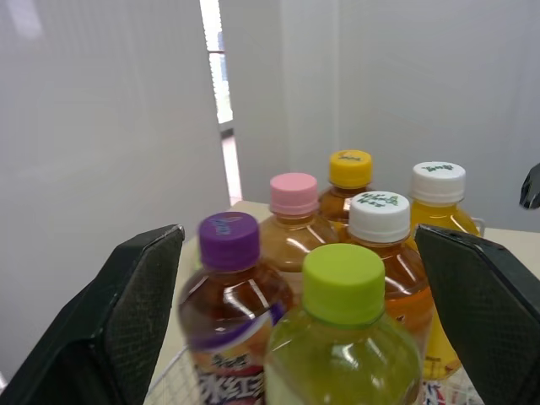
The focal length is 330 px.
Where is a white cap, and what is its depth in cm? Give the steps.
Location: (380, 214)
Edges: (349, 217), (409, 217)
Size in the image = 409 - 349 = 60 px
Physical size: about 3.2 cm
Distance = focal length * physical size / size in the image = 330 * 3.2 / 60 = 17.6 cm
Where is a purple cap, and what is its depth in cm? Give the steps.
Location: (229, 245)
Edges: (199, 243), (258, 239)
Size in the image = sqrt((258 - 199)^2 + (243 - 239)^2) = 59 px
Physical size: about 3.0 cm
Distance = focal length * physical size / size in the image = 330 * 3.0 / 59 = 16.8 cm
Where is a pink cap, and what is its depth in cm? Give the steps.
Location: (295, 197)
Edges: (271, 194), (317, 194)
Size in the image = 317 - 271 = 46 px
Physical size: about 3.1 cm
Distance = focal length * physical size / size in the image = 330 * 3.1 / 46 = 22.2 cm
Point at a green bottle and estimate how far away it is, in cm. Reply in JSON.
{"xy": [338, 352], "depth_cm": 11.7}
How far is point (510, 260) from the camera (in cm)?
7.1
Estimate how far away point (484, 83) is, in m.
0.800
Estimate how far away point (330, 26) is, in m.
0.882
